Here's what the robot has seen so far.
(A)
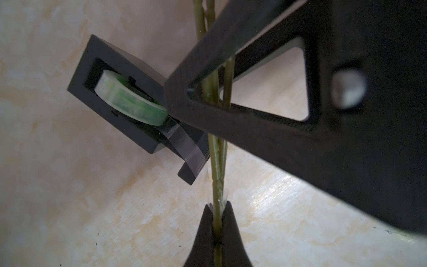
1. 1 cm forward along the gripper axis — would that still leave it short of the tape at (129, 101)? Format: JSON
{"answer": true}
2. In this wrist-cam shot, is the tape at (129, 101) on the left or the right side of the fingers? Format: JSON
{"answer": "left"}
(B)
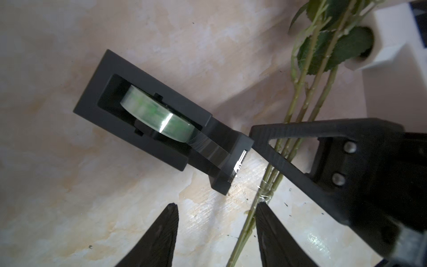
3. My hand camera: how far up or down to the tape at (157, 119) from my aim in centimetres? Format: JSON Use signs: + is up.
{"up_cm": 5.3}
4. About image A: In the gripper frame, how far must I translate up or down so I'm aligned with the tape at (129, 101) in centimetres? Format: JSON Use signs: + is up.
{"up_cm": 6.0}
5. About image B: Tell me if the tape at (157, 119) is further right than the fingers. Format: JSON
{"answer": false}
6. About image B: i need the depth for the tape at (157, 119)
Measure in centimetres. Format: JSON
{"answer_cm": 8.6}
